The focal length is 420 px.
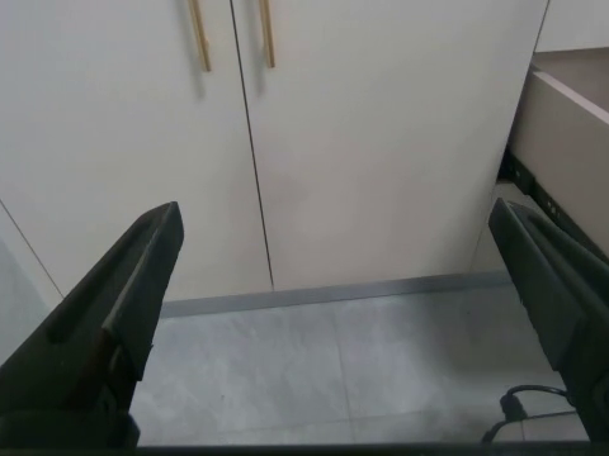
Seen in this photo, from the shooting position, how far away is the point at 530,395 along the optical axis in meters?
0.773

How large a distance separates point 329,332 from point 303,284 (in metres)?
0.136

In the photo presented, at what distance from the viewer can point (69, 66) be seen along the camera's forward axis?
53.4 centimetres

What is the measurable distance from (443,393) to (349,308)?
26.8 cm

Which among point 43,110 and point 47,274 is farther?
point 47,274

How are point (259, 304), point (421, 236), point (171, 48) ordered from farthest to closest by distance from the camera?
point (259, 304)
point (421, 236)
point (171, 48)

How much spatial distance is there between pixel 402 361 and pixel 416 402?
8.8 centimetres

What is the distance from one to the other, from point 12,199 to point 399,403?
2.494ft

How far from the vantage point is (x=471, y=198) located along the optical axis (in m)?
0.748

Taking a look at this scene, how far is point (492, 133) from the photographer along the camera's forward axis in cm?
66.6

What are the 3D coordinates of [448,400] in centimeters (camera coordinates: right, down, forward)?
(27.8, 33.4, 77.6)

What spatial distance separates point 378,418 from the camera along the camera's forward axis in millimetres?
756

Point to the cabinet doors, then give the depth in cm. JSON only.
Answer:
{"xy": [386, 114], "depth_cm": 62.7}

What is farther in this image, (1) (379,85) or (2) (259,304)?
(2) (259,304)

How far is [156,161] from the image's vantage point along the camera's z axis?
638 mm

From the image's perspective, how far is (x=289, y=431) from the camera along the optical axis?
0.746 m

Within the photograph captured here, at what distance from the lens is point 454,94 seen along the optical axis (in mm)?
615

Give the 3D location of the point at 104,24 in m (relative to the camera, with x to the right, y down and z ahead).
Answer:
(-0.247, -0.252, 0.508)
